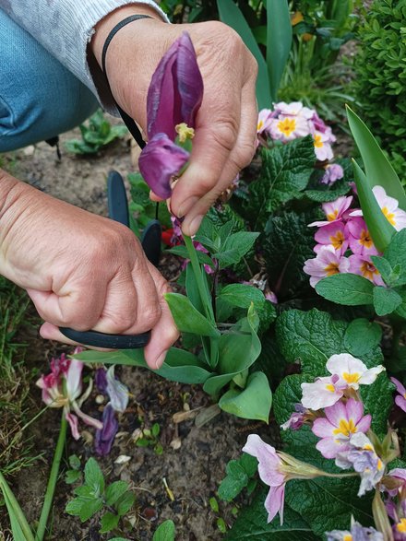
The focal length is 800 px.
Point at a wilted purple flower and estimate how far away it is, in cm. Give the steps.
Position in the image: (172, 115)
Edges: (157, 194), (186, 32)
Span in the image = sqrt((186 - 157)**2 + (194 - 32)**2) = 165 px
True span ~ 6.7 cm
Depth = focal length * true span / span in the image = 800 * 6.7 / 165 = 32.5 cm
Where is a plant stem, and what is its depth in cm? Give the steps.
Position in the image: (52, 480)
Edges: (39, 540), (64, 411)
Span in the image = sqrt((64 - 39)**2 + (540 - 411)**2) = 131 px
True span ~ 8.1 cm
Depth = focal length * true span / span in the image = 800 * 8.1 / 131 = 49.5 cm
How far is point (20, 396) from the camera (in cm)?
54.3
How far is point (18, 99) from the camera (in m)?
0.57
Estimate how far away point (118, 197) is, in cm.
54.8
